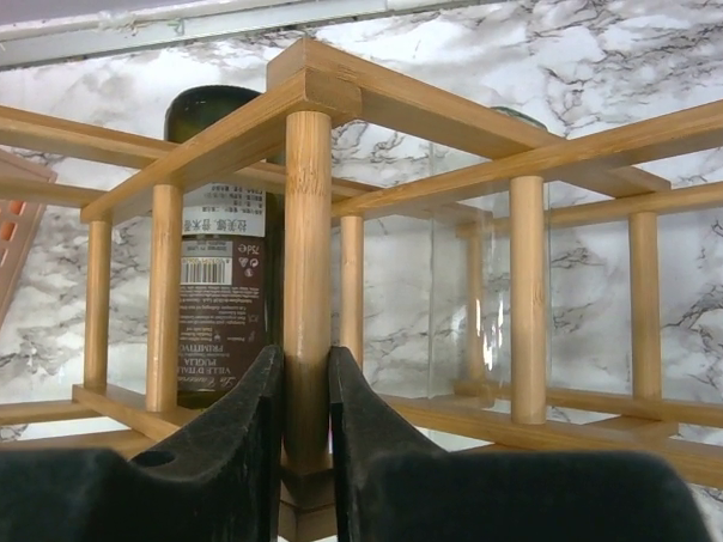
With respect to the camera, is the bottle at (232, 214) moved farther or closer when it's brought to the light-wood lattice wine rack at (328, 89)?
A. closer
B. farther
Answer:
A.
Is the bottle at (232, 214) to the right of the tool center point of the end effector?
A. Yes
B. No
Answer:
B.
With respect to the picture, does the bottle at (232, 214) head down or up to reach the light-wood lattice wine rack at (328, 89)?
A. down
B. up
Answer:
B.
